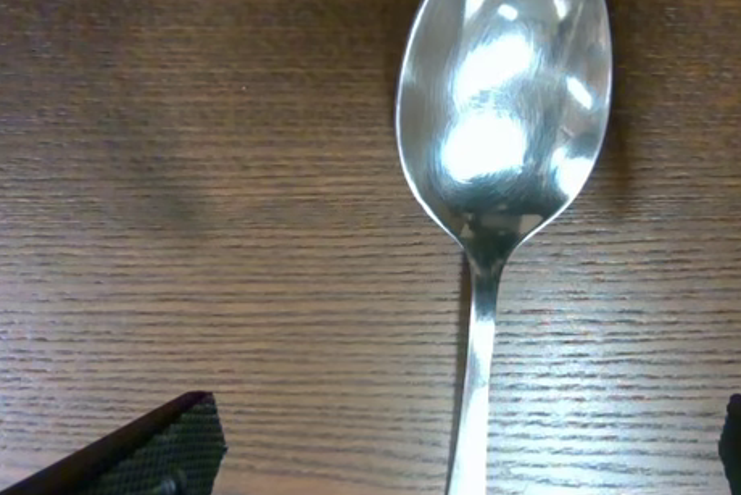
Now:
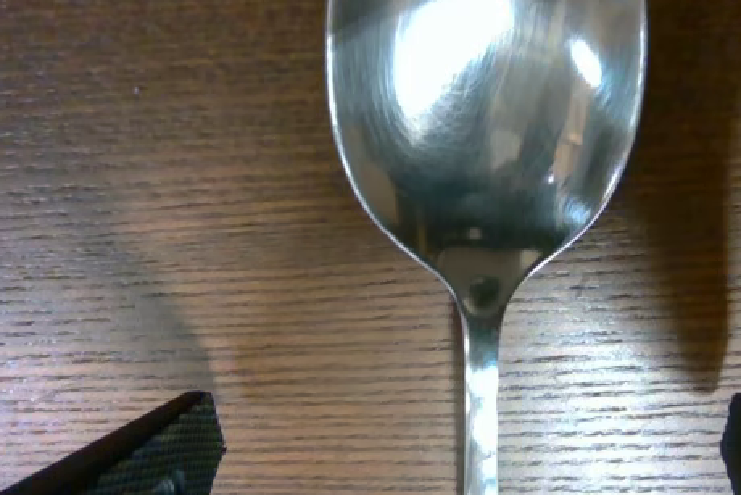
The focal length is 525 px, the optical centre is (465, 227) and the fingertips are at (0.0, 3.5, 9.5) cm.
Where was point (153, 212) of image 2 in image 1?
[242, 180]
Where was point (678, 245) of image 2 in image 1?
[631, 225]
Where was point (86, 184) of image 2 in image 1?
[192, 156]
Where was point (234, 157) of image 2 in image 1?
[310, 141]
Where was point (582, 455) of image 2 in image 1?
[553, 393]
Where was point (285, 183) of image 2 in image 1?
[347, 163]
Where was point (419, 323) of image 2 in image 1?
[436, 278]
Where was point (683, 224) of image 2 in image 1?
[634, 209]
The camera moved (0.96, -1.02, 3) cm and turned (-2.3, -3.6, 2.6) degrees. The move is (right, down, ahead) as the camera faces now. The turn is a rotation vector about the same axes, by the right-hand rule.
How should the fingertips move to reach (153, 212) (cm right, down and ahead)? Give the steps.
Same point in image 1: (242, 180)
Lens distortion: small
Without the rotation = (242, 180) rotated by (2.3, 3.6, -2.6) degrees = (277, 169)
Parallax in x = 277 - 153 = 124 px
Pixels from centre = 277 - 465 = -188 px
Depth = (focal length * move right - pixels from centre * move ahead) / parallax = (525 * 0.96 - (-188) * 3) / 124 = (504 - (-564)) / 124 = 1068 / 124 = 8.6 cm
Right of the camera = (x - centre x) * depth / focal length = (153 - 465) * 8.6 / 525 = -5.1 cm
Down from the camera = (y - centre y) * depth / focal length = (212 - 227) * 8.6 / 525 = -0.2 cm
From the fingertips = (right, down, depth) - fingertips = (-5.1, -0.2, 8.6) - (0.0, 3.5, 9.5) = (-5.1, -3.7, -0.9) cm
Would closing now pinch that exact spot? no
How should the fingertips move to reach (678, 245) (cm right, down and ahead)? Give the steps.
Same point in image 1: (631, 225)
Lens distortion: small
Without the rotation = (631, 225) rotated by (2.3, 3.6, -2.6) degrees = (668, 195)
Parallax in y = 195 - 245 = -50 px
Pixels from centre = 195 - 227 = -32 px
Depth = (focal length * move down - pixels from centre * move ahead) / parallax = (525 * (-1.02) - (-32) * 3) / (-50) = (-535.5 - (-96)) / (-50) = -439.5 / (-50) = 8.8 cm
Right of the camera = (x - centre x) * depth / focal length = (678 - 465) * 8.8 / 525 = 3.6 cm
Down from the camera = (y - centre y) * depth / focal length = (245 - 227) * 8.8 / 525 = 0.3 cm
From the fingertips = (right, down, depth) - fingertips = (3.6, 0.3, 8.8) - (0.0, 3.5, 9.5) = (3.6, -3.2, -0.7) cm
Would closing now pinch that exact spot? no
